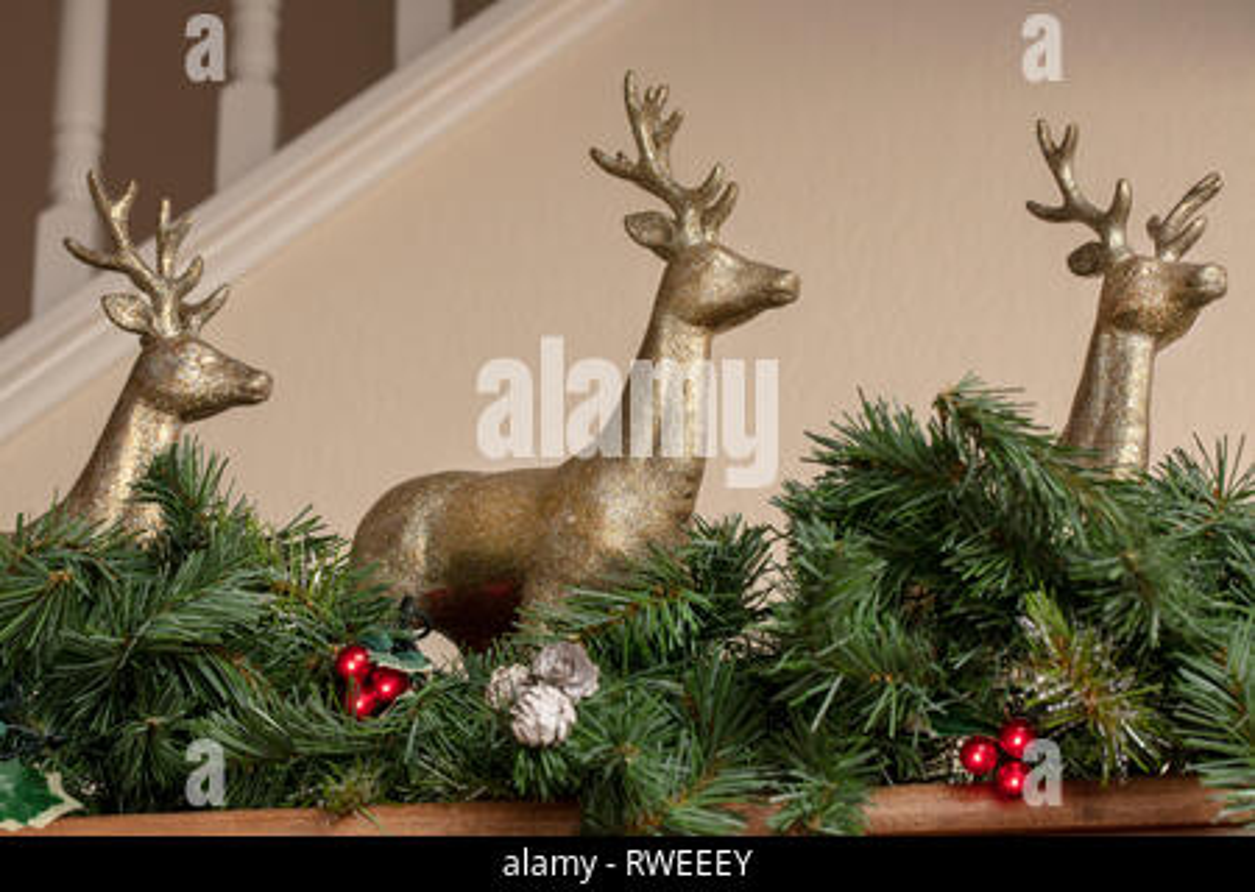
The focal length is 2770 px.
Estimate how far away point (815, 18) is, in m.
1.70
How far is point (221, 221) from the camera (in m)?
1.64
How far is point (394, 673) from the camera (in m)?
1.06
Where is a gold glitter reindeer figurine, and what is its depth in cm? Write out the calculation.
Location: (606, 486)
Edge pixels: (450, 636), (734, 185)
Apparent span = √((734 - 450)² + (636 - 185)²) = 533 px
Physical span ≈ 23.0 cm
Depth = focal length × physical span / apparent span = 2770 × 23.0 / 533 = 119.5 cm
